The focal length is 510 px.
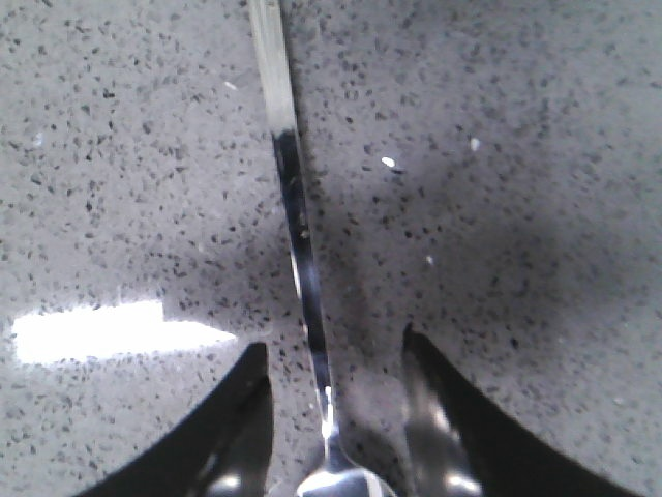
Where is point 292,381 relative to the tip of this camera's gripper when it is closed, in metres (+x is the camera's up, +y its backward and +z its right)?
(-0.013, -0.043, -0.014)

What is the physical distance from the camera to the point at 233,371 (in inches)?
3.85

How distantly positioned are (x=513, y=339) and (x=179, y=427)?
11.5cm

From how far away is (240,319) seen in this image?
15.7cm

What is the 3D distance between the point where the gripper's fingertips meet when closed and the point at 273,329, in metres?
0.046

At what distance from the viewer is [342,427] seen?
0.162 metres

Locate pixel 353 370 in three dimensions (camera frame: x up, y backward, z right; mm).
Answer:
(-42, -160, 8)

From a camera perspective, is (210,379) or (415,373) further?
(210,379)

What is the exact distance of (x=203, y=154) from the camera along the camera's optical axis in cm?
15.1

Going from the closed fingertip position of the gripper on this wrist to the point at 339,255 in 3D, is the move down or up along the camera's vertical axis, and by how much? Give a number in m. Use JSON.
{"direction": "up", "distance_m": 0.026}

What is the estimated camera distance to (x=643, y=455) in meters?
0.167

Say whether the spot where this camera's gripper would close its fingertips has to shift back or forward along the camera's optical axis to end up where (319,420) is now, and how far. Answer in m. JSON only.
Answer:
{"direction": "forward", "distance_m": 0.045}

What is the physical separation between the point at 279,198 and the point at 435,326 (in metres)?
0.063

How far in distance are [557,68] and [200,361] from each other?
139 millimetres

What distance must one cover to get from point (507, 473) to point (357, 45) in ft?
0.398

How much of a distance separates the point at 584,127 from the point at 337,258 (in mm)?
84

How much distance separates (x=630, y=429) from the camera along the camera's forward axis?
0.166m

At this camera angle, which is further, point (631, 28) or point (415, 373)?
point (631, 28)

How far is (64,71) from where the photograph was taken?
14.7cm

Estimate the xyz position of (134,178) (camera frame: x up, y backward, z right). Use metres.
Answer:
(0.017, -0.151, -0.057)

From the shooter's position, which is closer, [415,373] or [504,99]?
[415,373]

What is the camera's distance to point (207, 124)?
0.150m

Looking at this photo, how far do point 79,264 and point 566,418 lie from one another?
0.159 meters

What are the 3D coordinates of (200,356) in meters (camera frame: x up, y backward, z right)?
(-0.037, -0.158, -0.039)

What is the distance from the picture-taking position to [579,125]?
15.4 cm
